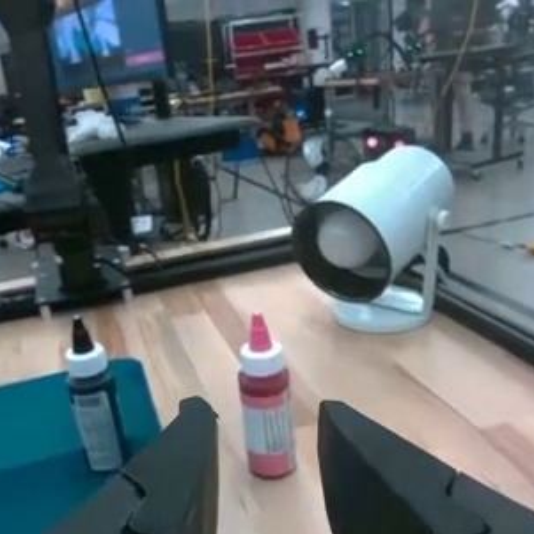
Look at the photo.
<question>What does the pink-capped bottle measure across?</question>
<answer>About 3.0 cm</answer>
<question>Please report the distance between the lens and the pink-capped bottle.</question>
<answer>About 37.1 cm</answer>
